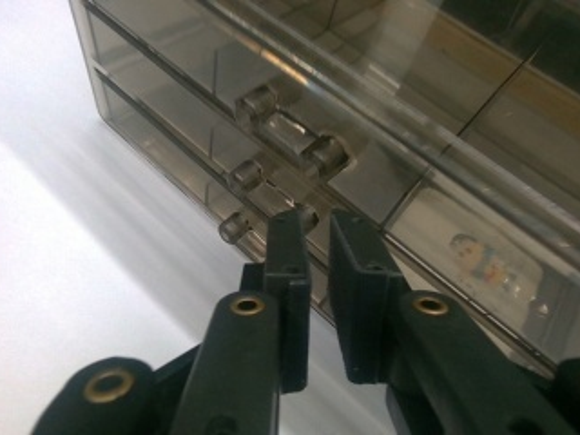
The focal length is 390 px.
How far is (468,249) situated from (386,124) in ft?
0.13

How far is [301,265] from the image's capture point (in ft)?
0.25

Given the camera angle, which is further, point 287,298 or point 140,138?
point 140,138

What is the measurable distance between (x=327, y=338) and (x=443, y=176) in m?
0.10

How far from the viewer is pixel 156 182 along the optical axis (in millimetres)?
191

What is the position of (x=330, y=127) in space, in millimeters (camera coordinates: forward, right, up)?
(105, 11, 24)

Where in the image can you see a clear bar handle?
(292, 135)

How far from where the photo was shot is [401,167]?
99 mm

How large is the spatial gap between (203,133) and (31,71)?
0.457 ft

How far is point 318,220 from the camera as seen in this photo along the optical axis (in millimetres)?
123

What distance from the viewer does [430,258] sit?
0.367ft

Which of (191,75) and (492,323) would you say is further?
(191,75)

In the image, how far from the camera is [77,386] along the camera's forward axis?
0.05 m

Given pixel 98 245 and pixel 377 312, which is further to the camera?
pixel 98 245

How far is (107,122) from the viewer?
0.20 metres

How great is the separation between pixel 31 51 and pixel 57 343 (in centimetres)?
17.4

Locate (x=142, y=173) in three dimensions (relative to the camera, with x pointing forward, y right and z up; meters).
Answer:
(0.192, -0.073, 0.022)

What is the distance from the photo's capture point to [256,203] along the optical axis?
15.1 centimetres
